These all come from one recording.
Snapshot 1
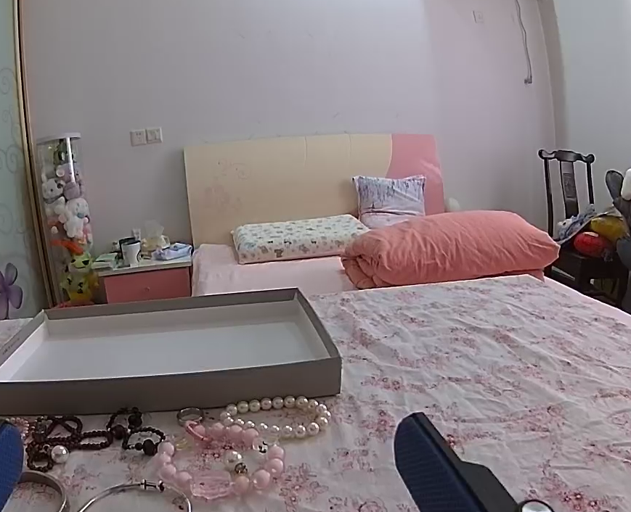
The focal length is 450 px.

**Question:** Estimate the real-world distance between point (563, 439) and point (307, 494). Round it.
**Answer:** 0.2 m

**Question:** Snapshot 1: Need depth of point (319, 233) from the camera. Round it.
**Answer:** 2.1 m

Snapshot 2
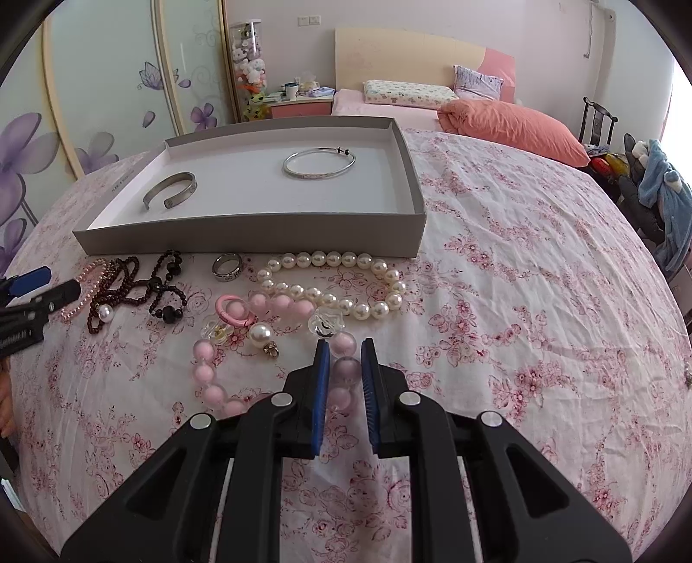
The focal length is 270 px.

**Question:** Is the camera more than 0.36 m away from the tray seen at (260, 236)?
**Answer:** no

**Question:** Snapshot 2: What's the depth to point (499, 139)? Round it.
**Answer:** 0.8 m

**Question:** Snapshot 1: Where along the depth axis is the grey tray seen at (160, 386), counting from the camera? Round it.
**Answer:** 0.3 m

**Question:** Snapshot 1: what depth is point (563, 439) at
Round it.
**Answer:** 0.3 m

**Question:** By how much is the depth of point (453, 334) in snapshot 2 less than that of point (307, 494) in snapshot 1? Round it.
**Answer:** 0.1 m

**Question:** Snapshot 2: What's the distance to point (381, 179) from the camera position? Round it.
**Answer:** 0.2 m

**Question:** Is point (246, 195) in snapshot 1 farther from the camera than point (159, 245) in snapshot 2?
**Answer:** yes

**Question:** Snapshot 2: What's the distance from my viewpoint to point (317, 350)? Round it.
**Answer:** 0.1 m

